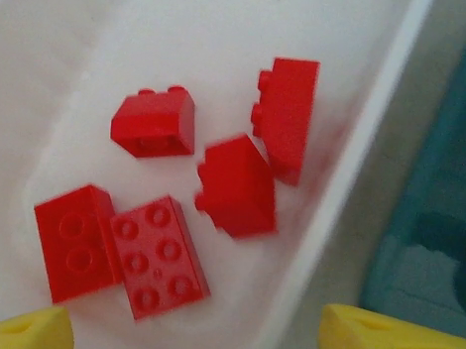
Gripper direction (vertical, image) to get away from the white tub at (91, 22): down.
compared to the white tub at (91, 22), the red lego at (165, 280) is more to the right in this shot.
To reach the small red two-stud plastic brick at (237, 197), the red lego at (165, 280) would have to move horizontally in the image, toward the right.
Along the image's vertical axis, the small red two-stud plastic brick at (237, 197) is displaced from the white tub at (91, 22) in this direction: down.
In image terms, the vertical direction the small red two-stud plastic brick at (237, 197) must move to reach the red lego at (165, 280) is down.
